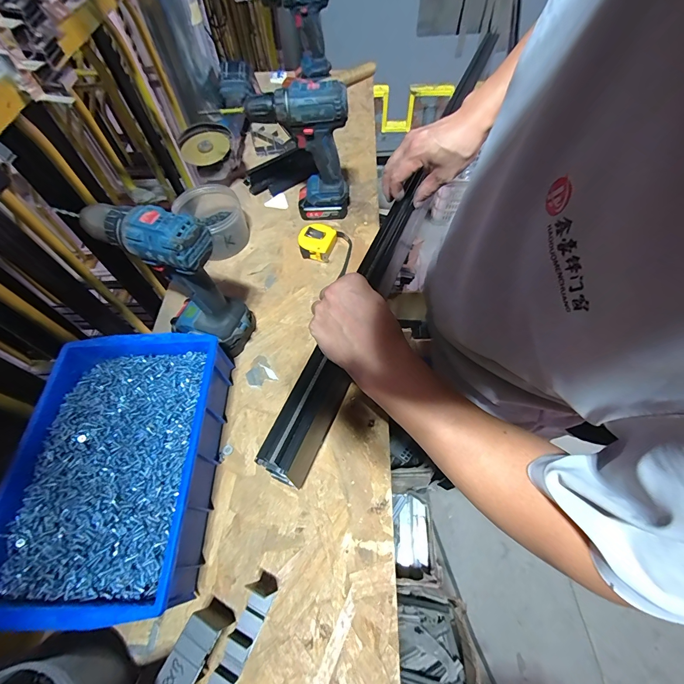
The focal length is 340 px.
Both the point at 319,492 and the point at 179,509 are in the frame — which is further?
the point at 319,492

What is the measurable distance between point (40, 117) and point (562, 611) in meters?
1.771

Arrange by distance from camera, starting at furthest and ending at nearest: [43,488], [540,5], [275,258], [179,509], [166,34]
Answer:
[540,5] > [166,34] > [275,258] > [43,488] > [179,509]

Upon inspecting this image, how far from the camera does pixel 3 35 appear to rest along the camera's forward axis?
475 millimetres

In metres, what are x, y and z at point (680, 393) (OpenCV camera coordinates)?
(0.175, 0.027, 0.177)

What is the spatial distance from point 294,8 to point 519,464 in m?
1.057

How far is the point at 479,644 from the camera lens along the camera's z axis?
1027 mm

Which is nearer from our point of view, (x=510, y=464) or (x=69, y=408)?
(x=510, y=464)

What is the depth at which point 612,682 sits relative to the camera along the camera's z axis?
1.004 m

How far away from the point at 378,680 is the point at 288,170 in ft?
2.684

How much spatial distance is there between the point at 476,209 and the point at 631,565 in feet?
0.936

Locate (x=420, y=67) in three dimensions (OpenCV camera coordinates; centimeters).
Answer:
(36.9, -129.2, 160.5)

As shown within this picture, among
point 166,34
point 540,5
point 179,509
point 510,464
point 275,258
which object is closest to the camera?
point 510,464

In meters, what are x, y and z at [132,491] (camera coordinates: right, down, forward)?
(-0.227, 0.161, 0.368)

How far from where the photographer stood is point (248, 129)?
81.8cm

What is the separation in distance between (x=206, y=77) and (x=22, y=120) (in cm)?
40.2

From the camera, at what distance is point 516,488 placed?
25.4 centimetres

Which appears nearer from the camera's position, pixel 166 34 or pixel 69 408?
pixel 69 408

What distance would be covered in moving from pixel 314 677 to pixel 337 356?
316mm

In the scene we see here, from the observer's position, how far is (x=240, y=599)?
367mm

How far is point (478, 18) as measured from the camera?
4.856 feet

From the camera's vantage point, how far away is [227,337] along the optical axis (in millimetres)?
482

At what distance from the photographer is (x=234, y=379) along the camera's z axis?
0.502 m
